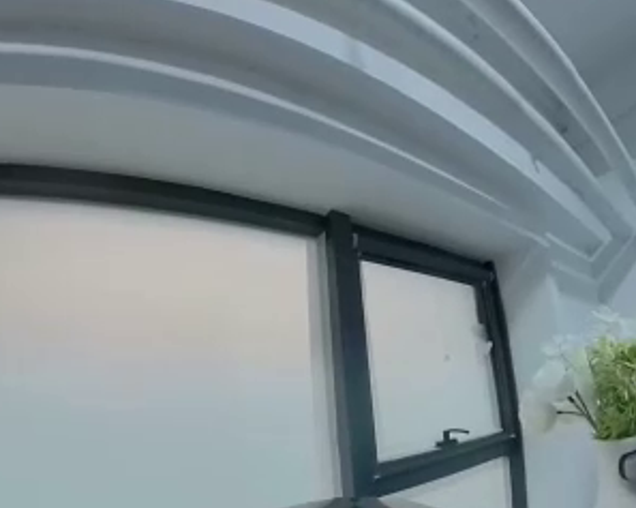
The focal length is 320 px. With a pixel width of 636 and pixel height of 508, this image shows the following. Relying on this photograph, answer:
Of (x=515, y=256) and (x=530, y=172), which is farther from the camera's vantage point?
(x=515, y=256)

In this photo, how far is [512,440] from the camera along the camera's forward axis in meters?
1.133

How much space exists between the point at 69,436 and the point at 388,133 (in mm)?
1228

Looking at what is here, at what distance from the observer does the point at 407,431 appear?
0.949 metres

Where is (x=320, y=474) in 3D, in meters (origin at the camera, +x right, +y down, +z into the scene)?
(-0.003, 0.623, 0.780)

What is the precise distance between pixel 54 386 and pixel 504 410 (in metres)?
1.630

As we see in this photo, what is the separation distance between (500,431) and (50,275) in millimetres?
1699

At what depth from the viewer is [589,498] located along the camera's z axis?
86.8cm

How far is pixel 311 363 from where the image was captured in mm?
931

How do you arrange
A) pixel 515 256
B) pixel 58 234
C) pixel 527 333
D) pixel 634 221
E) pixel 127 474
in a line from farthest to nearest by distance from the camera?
pixel 634 221 → pixel 515 256 → pixel 527 333 → pixel 58 234 → pixel 127 474

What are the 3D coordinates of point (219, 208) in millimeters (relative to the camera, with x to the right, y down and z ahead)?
(-289, -138, 967)

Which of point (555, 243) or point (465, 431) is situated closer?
point (465, 431)

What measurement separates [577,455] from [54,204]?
80.90 inches

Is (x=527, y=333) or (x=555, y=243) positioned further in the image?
(x=555, y=243)

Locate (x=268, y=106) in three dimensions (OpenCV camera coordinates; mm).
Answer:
(-124, -373, 820)

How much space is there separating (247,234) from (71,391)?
646mm

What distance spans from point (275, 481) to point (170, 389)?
37.2cm

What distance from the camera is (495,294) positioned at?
1.445m

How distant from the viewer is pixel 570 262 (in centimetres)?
161.5

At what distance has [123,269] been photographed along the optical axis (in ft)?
2.615

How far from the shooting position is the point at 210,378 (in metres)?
0.776

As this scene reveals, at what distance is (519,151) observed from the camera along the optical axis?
4.070 feet

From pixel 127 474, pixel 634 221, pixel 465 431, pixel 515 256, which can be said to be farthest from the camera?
pixel 634 221
